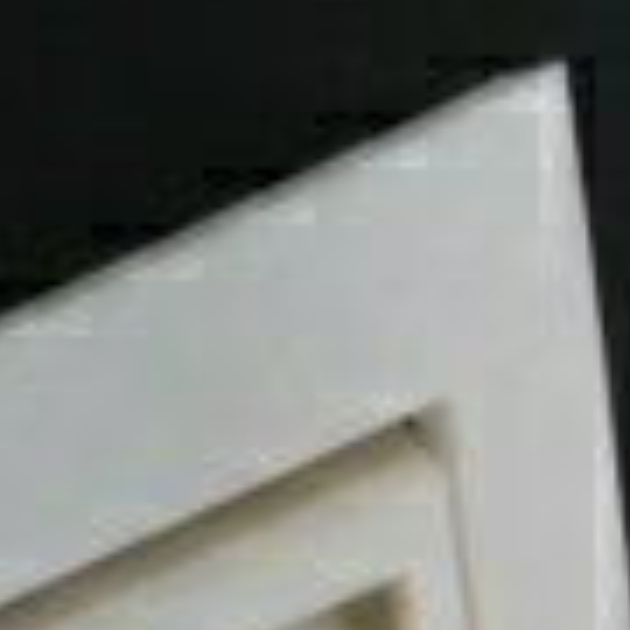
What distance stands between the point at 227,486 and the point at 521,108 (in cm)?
4.6

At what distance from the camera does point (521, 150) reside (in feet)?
0.483

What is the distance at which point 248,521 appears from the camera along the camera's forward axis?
14.7 cm

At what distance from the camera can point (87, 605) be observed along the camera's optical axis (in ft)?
0.477

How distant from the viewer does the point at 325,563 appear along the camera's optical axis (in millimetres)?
146

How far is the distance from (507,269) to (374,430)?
2.0 centimetres

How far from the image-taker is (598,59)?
178mm

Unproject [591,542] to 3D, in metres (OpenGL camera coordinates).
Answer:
(0.036, -0.017, -0.151)

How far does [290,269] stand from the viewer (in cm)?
14.3

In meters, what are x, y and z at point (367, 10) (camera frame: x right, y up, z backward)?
(0.008, 0.026, -0.173)

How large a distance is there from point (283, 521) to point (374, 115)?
1.75 inches

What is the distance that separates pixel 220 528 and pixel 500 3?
0.214 feet

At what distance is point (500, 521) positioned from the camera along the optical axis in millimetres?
149

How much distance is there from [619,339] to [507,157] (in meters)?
0.043

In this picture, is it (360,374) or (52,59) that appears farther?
(52,59)

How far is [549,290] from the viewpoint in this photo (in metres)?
0.148

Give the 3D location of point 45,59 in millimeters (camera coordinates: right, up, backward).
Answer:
(-41, 22, -167)

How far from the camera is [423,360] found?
0.147 metres
